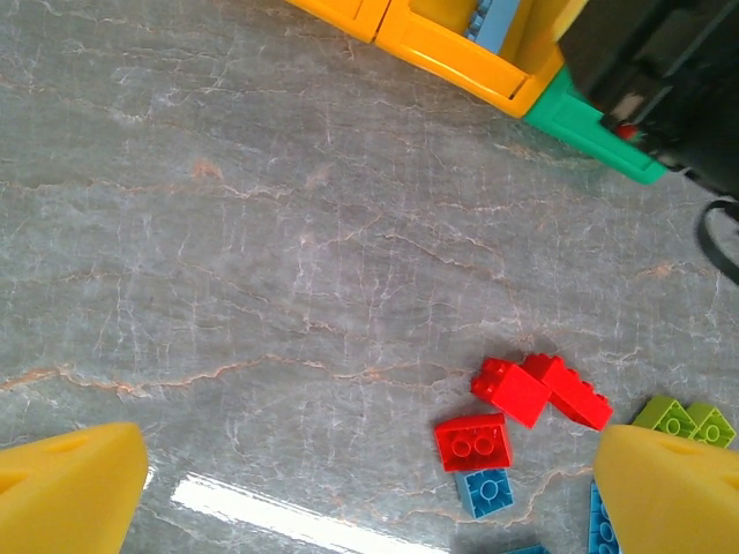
Query: is the gripper left of the lime green lego at (x=663, y=414)? Format: JSON
Result: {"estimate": true}
Query: Determine whether a 500 millimeters forward translation of the gripper leaves the fingertips short of the point level with the lime green lego at (x=663, y=414). Format: JSON
Result: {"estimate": false}
Query: In the image, is the small blue brick at (x=491, y=20) down or up with respect to the lime green lego at (x=663, y=414)? Format: JSON
Result: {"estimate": "up"}
Query: Based on the image, should the gripper go left or right to retreat from the small blue brick at (x=491, y=20)? Format: JSON
Result: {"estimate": "left"}
